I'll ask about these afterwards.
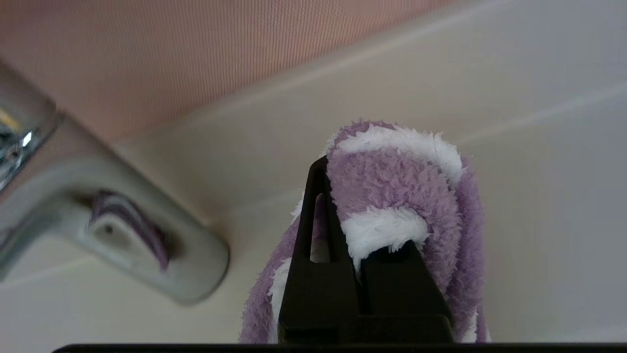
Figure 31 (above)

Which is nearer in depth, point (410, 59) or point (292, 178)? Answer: Between point (410, 59) and point (292, 178), the one more in the foreground is point (410, 59).
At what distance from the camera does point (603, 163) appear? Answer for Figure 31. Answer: From the lens, point (603, 163) is about 159mm away.
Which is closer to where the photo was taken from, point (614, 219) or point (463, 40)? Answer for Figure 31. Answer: When point (614, 219) and point (463, 40) are compared by distance to the camera, the closer is point (614, 219).
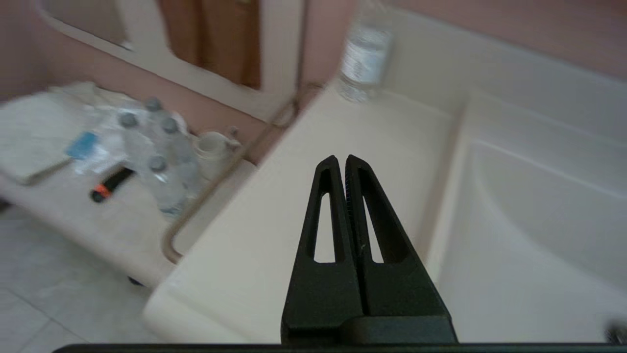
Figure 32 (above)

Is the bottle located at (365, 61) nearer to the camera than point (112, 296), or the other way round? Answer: Between point (112, 296) and the bottle located at (365, 61), the one that comes first in depth is the bottle located at (365, 61).
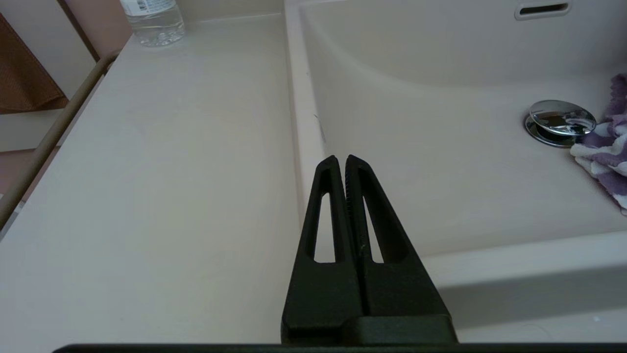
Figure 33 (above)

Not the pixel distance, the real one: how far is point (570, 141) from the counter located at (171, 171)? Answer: Between point (570, 141) and the counter located at (171, 171), the distance is 434mm.
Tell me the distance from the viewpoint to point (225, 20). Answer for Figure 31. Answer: Point (225, 20) appears at a camera distance of 226mm.
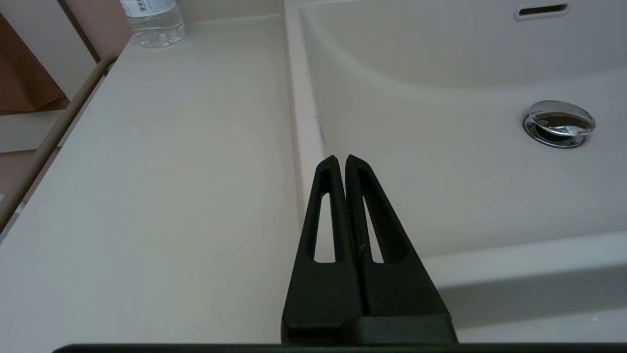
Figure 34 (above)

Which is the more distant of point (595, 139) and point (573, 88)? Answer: Of point (595, 139) and point (573, 88), the more distant from the viewpoint is point (573, 88).
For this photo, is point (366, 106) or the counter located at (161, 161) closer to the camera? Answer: Between the counter located at (161, 161) and point (366, 106), the nearer to the camera turns out to be the counter located at (161, 161).
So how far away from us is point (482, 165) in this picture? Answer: Measured from the camera, point (482, 165) is 338mm away.
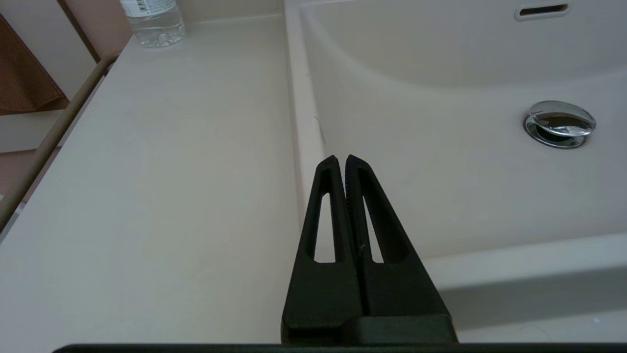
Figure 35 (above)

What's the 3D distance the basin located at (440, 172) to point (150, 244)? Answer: Measured in 3D, the distance from the basin located at (440, 172) to point (150, 244) is 286mm.
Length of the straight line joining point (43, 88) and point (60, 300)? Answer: Measured in 3D, the distance from point (43, 88) to point (60, 300) is 491mm.
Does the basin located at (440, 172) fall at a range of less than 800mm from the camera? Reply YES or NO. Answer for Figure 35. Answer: YES
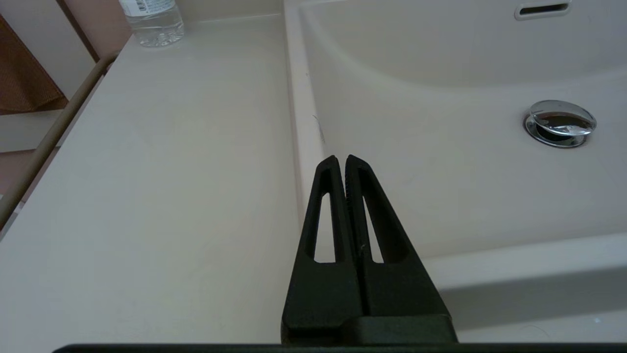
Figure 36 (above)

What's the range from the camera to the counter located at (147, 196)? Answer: Relative to the camera, the counter located at (147, 196) sits at a depth of 309mm.
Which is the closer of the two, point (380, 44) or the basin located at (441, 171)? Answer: Between point (380, 44) and the basin located at (441, 171), the one closer to the camera is the basin located at (441, 171).
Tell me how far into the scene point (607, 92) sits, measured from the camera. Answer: The depth at point (607, 92) is 388mm.
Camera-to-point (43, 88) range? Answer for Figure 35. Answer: Relative to the camera, point (43, 88) sits at a depth of 562mm.
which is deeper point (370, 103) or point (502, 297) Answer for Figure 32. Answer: In terms of distance to the camera, between point (370, 103) and point (502, 297) the larger belongs to point (370, 103).
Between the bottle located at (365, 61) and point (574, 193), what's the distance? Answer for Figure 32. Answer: Between the bottle located at (365, 61) and point (574, 193), the distance is 354mm.
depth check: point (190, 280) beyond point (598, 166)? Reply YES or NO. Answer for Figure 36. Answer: NO
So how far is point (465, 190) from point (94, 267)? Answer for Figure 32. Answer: Going straight from point (465, 190) to point (94, 267) covers 1190mm.
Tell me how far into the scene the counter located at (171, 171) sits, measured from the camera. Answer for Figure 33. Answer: The image puts the counter located at (171, 171) at a depth of 328mm.
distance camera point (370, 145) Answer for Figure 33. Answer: The range from the camera to point (370, 145) is 361mm.
